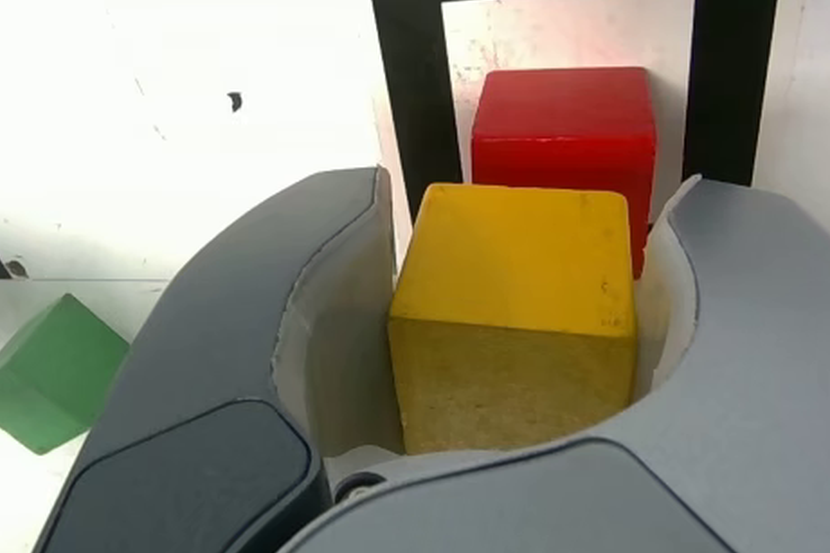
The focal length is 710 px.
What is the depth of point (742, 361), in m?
0.069
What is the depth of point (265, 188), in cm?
22.8
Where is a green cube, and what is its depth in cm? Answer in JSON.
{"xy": [47, 373], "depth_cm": 25.9}
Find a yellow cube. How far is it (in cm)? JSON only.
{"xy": [514, 314], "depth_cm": 10.8}
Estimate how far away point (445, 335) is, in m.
0.111
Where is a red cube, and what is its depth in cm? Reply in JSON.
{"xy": [562, 128], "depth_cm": 15.6}
